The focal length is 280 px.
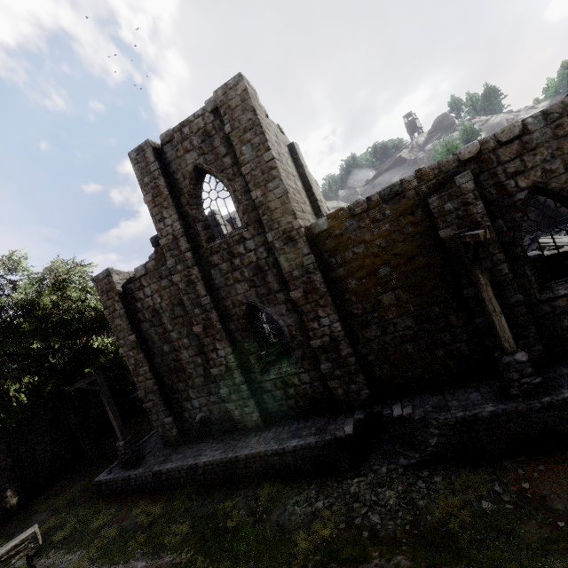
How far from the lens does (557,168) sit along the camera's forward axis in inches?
313

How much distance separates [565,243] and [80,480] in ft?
97.8

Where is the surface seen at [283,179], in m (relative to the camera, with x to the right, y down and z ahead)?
(-0.02, -3.78, 10.29)

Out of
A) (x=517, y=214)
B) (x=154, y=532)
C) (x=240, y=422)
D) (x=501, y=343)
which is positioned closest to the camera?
(x=501, y=343)

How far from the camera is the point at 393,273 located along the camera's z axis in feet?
31.9

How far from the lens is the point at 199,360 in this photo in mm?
12859

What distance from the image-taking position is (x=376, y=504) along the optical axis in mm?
7660

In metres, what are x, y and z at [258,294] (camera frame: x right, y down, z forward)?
(-1.01, 0.41, 11.39)

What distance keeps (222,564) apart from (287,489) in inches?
106

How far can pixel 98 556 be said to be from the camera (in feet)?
31.2

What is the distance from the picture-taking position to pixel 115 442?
19.9 metres

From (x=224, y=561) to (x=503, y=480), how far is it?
724 cm

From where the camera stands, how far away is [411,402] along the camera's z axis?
9.55 metres

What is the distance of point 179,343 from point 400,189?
11063 millimetres

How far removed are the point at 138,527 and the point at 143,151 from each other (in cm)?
1456

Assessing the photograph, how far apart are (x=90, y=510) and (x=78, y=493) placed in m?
2.75

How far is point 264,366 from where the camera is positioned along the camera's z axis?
1210 cm

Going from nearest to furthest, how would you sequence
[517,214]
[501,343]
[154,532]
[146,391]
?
[501,343], [517,214], [154,532], [146,391]

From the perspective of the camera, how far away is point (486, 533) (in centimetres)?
603

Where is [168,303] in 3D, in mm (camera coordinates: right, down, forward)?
(-5279, 910, 12945)

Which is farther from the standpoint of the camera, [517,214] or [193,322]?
[193,322]

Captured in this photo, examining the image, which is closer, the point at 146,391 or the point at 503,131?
the point at 503,131

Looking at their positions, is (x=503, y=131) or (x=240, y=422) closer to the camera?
(x=503, y=131)
